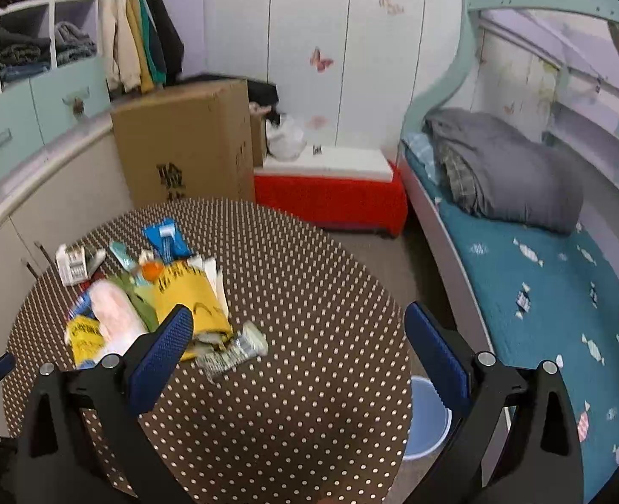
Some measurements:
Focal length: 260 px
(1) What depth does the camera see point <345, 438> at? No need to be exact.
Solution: 20 centimetres
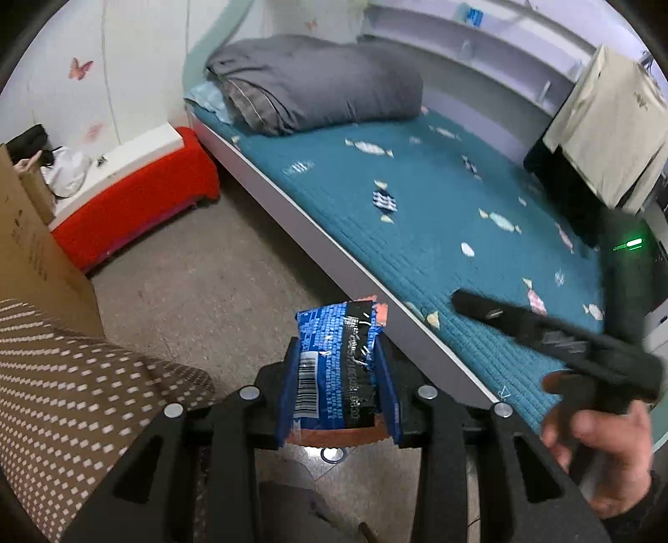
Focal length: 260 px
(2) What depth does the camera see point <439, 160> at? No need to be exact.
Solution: 84 centimetres
